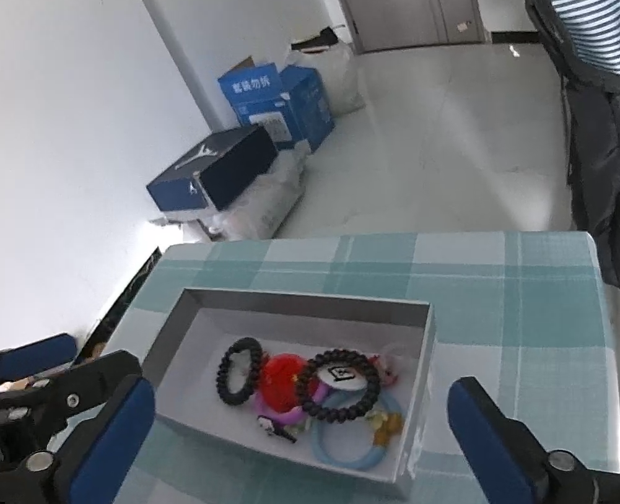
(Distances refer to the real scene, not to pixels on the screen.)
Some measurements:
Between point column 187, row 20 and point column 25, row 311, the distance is 1119 mm.
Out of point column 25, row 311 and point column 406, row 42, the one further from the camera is point column 406, row 42.
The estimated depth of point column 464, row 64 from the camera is 1660 mm.
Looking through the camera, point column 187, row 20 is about 1171 mm away.
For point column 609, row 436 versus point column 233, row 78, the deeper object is point column 233, row 78.
